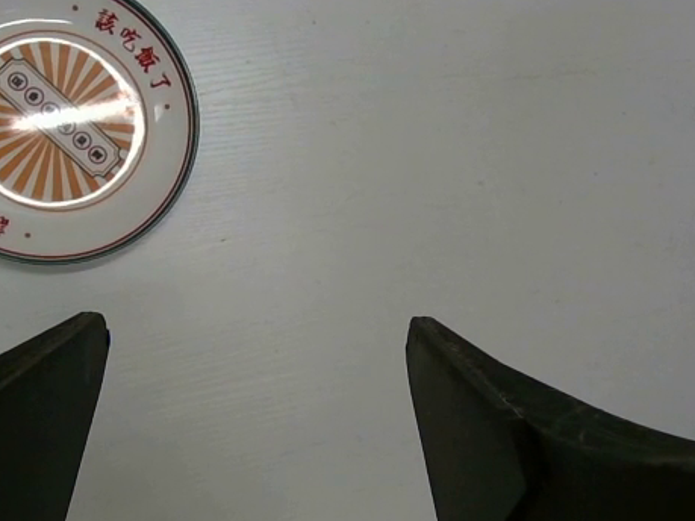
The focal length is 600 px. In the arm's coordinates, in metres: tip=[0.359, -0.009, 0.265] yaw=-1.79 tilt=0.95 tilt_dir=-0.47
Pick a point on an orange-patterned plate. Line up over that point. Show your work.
Orange-patterned plate: at (41, 111)
Going straight down, the gripper lands at: (143, 296)
Error right in the picture ≈ -0.064 m
Error up in the picture ≈ 0.115 m
Picture right, in the arm's axes = (cos(yaw), sin(yaw)) = (cos(-1.79), sin(-1.79)) = (-0.217, -0.976)
Picture up, in the arm's axes = (-sin(yaw), cos(yaw)) = (0.976, -0.217)
Move = error right × picture right + error up × picture up = -0.064 × (-0.217, -0.976) + 0.115 × (0.976, -0.217) = (0.126, 0.038) m
Target = tip + move = (0.359, -0.009) + (0.126, 0.038) = (0.485, 0.029) m
Distance to move = √(0.126² + 0.038²) = 0.132 m
Already lined up (within 0.02 m)? 0.132 ≥ 0.02, so no
